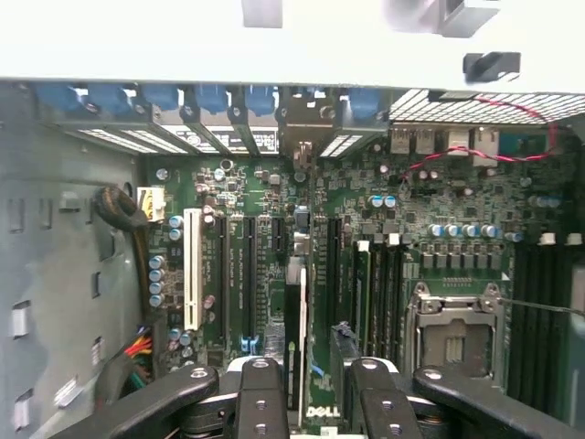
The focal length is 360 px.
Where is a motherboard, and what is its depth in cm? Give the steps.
Location: (385, 246)
Opposite edges: (150, 303), (517, 261)
Size in the image = √((517 - 150)² + (303 - 261)²) = 369 px
Actual size ≈ 27.6 cm
Distance = focal length · actual size / size in the image = 360 · 27.6 / 369 = 26.9 cm
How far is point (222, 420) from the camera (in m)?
0.095
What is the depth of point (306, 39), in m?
0.112
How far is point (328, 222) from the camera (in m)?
0.264
